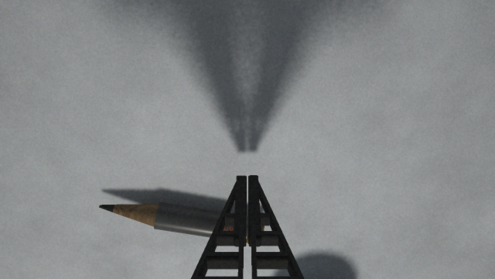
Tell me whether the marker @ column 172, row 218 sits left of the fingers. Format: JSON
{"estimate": true}
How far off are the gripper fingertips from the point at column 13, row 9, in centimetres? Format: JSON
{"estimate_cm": 13.7}
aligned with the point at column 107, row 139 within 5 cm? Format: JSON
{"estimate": false}
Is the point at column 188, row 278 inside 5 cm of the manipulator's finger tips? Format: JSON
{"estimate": false}
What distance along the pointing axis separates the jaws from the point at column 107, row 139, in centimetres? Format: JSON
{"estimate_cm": 1.6}
